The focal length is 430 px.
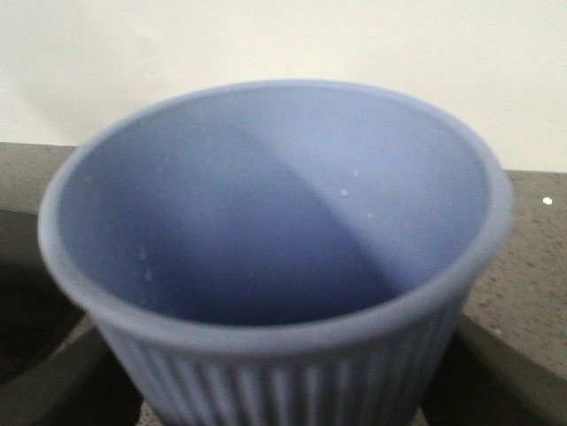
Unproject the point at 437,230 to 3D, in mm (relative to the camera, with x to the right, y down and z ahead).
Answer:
(37, 6, 106)

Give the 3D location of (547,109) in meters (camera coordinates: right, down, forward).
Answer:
(0.169, -0.061, 0.283)

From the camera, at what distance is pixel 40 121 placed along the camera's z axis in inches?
17.44

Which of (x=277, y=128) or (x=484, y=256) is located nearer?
(x=484, y=256)

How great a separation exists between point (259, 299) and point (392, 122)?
7.4 cm

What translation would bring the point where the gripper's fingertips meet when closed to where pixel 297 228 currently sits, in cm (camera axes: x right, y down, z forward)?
(0.3, -2.4, 2.7)

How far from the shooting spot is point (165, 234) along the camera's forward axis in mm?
117

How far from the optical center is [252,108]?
5.03 inches

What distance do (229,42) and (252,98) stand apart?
8.67 inches

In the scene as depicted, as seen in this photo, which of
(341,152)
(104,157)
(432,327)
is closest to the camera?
(432,327)

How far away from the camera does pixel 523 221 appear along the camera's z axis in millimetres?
259

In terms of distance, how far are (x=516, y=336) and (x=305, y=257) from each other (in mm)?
120

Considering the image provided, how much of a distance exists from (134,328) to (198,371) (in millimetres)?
11

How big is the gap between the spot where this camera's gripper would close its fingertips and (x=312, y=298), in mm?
38

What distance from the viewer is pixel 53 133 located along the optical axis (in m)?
0.45

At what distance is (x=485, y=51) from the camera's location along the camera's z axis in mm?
272

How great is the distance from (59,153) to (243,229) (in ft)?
1.25

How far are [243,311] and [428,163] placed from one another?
0.08 meters

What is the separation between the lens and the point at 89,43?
0.37 m

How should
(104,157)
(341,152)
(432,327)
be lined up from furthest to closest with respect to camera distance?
(341,152), (104,157), (432,327)

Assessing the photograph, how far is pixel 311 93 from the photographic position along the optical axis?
0.420 ft

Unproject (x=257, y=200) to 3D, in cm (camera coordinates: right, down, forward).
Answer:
(-0.9, -0.1, 13.7)

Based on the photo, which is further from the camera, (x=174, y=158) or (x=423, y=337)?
(x=174, y=158)

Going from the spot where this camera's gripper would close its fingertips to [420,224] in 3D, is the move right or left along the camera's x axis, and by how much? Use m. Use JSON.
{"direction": "right", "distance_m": 0.034}

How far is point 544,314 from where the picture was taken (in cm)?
20.7

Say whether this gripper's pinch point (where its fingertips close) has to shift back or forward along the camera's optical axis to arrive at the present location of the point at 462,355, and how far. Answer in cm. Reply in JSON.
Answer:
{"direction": "back", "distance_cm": 3.2}

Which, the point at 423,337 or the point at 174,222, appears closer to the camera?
the point at 423,337
